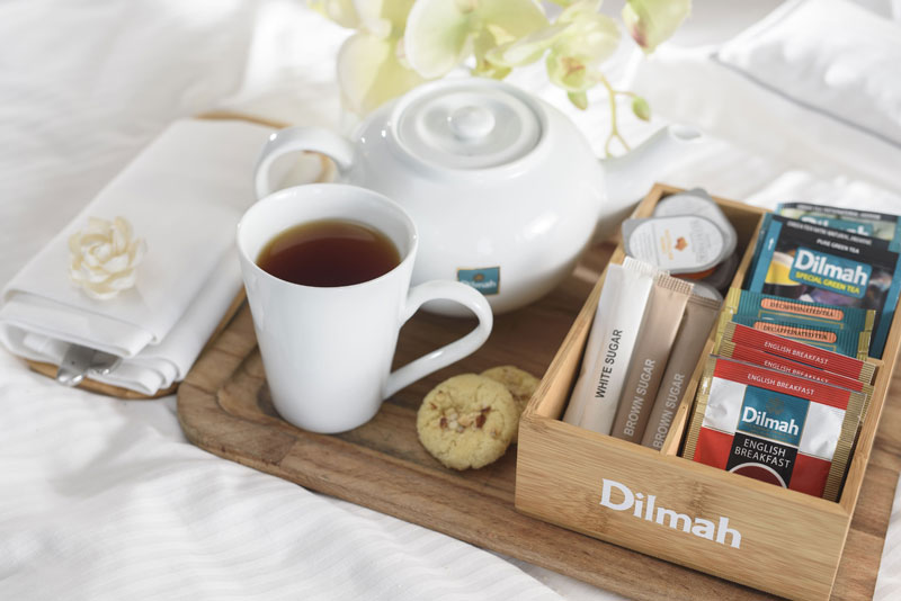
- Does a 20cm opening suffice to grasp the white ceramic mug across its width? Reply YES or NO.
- YES
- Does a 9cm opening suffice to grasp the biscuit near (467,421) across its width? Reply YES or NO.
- YES
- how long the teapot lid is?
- 7.1cm
